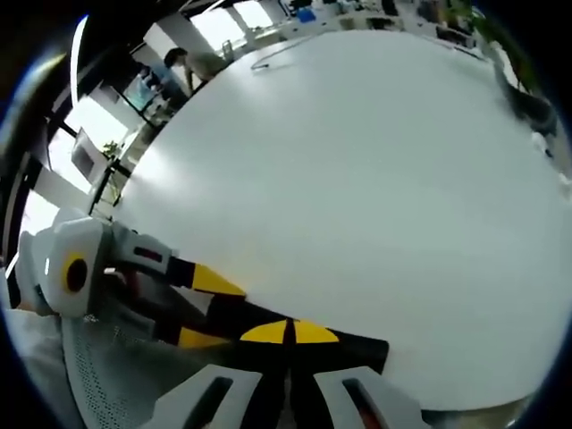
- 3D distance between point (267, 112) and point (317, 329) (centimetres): 32.7
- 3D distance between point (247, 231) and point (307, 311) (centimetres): 10.2
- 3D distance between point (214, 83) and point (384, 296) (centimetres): 97.0
